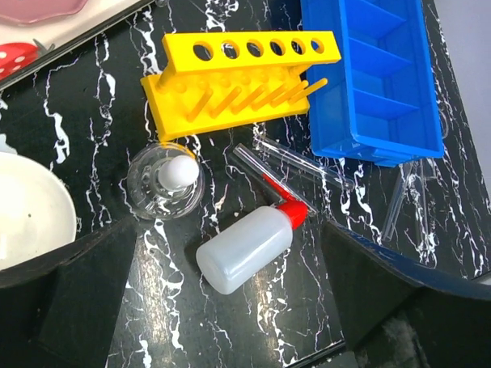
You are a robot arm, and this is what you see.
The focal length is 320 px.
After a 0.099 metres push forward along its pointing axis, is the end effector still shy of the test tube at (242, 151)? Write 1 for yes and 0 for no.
1
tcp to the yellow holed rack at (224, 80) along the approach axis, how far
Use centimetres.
Still 28.2 centimetres.
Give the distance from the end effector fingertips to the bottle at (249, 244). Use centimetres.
Around 19.2 centimetres to the bottle at (249, 244).
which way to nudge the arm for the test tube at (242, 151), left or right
Right for the test tube at (242, 151).
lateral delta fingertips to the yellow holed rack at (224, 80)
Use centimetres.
It comes to 1.1 centimetres to the left.
